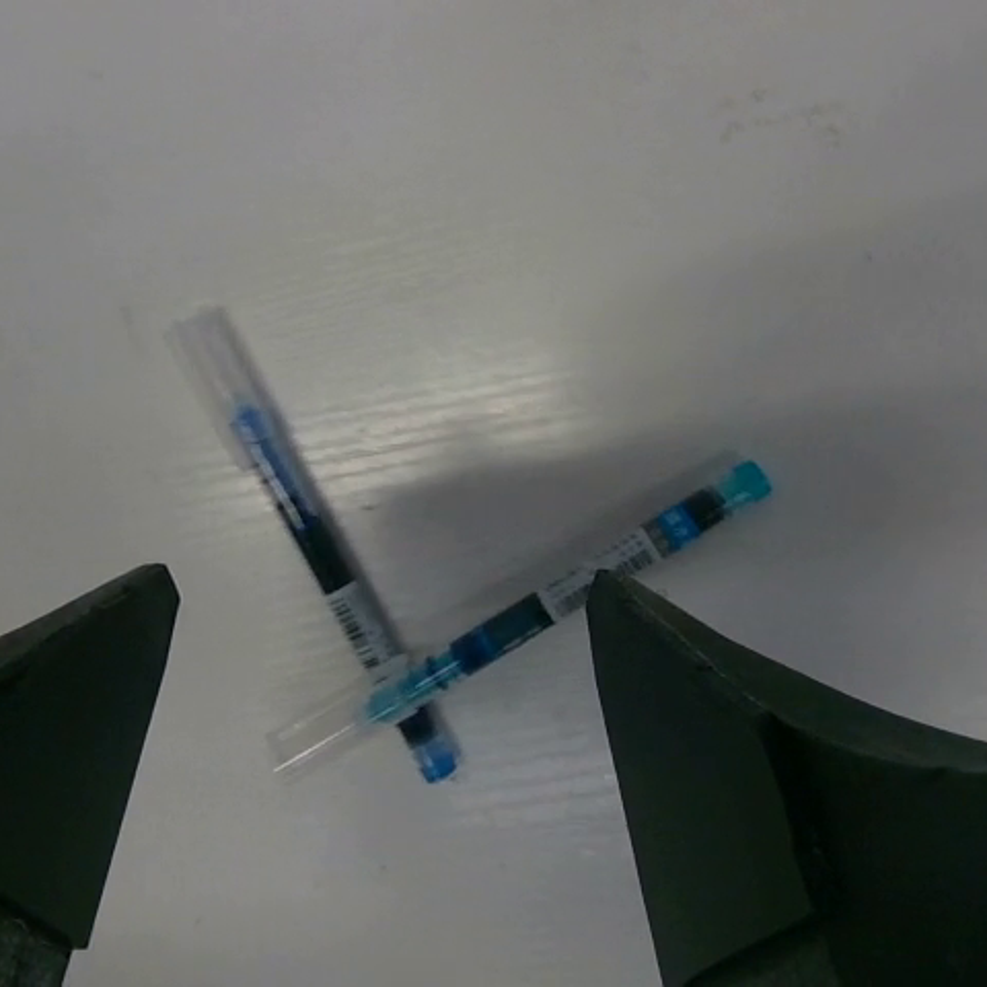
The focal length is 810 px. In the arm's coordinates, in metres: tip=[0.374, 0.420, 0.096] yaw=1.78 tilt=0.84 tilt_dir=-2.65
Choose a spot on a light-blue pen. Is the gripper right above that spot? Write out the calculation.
Light-blue pen: pixel (506, 628)
Where the gripper would land: (461, 544)
Error right in the picture ≈ 0.014 m
Error up in the picture ≈ -0.018 m
Picture right, in the arm's axes = (cos(yaw), sin(yaw)) = (cos(1.78), sin(1.78)) = (-0.208, 0.978)
Picture up, in the arm's axes = (-sin(yaw), cos(yaw)) = (-0.978, -0.208)
Move = error right × picture right + error up × picture up = 0.014 × (-0.208, 0.978) + (-0.018) × (-0.978, -0.208) = (0.015, 0.017) m
Target = tip + move = (0.374, 0.420) + (0.015, 0.017) = (0.389, 0.437) m
Length of the move = √(0.015² + 0.017²) = 0.023 m
Lined up (within 0.02 m)? 0.023 ≥ 0.02, so no
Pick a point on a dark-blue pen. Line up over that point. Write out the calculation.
Dark-blue pen: pixel (299, 504)
Where the gripper would land: (461, 544)
Error right in the picture ≈ -0.043 m
Error up in the picture ≈ 0.010 m
Picture right, in the arm's axes = (cos(yaw), sin(yaw)) = (cos(1.78), sin(1.78)) = (-0.208, 0.978)
Picture up, in the arm's axes = (-sin(yaw), cos(yaw)) = (-0.978, -0.208)
Move = error right × picture right + error up × picture up = -0.043 × (-0.208, 0.978) + 0.010 × (-0.978, -0.208) = (-0.001, -0.044) m
Target = tip + move = (0.374, 0.420) + (-0.001, -0.044) = (0.373, 0.376) m
Length of the move = √((-0.001)² + (-0.044)²) = 0.044 m
Lined up to begin with (within 0.02 m)? 0.044 ≥ 0.02, so no
